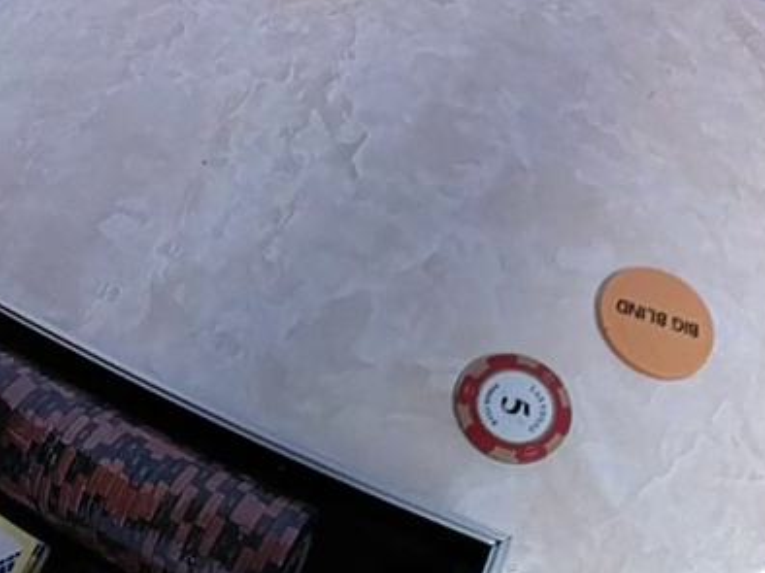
The width of the orange oval button @ (657, 325) is 4.9cm.
